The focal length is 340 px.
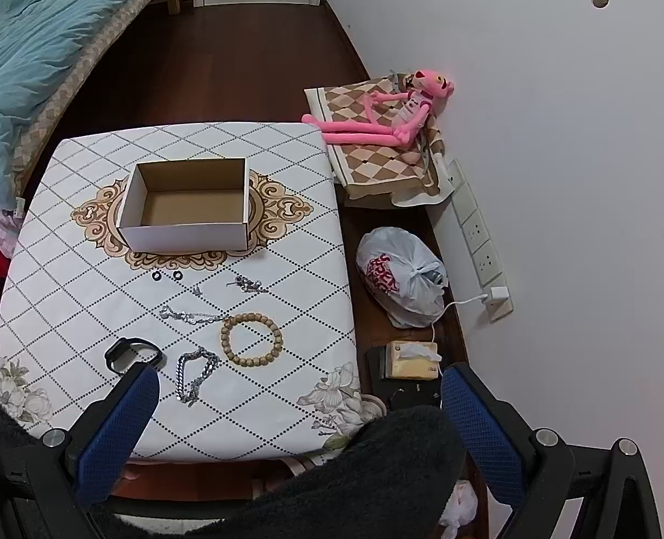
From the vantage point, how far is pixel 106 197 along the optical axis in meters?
0.47

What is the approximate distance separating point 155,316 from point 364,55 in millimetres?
1556

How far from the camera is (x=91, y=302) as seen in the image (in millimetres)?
393

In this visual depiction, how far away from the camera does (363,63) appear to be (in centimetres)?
145.0

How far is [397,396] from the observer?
823 mm

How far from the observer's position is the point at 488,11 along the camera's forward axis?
22.58 inches

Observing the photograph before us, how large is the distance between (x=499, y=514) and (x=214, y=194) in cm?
103.4

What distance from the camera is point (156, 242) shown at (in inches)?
16.66

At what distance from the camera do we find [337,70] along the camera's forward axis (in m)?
1.53

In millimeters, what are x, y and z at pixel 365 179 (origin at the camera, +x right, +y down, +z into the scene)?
(92, -242, 891)

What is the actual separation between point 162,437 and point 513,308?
71.8 cm

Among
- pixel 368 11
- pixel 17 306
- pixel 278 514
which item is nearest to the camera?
pixel 278 514

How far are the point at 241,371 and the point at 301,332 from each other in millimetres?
95

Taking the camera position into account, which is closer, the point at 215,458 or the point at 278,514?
the point at 278,514

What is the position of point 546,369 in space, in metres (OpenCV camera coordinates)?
(0.450, 0.204, 0.575)

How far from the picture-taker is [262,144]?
0.58m

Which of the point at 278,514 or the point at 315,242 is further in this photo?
the point at 315,242

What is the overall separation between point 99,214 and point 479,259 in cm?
83.4

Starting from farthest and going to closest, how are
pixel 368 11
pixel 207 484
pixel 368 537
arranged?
pixel 368 11 → pixel 207 484 → pixel 368 537

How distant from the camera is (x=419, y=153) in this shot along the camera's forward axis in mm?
969

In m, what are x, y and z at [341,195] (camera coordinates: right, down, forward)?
(0.027, -0.207, 0.927)

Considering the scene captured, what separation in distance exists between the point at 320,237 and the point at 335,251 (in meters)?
0.03
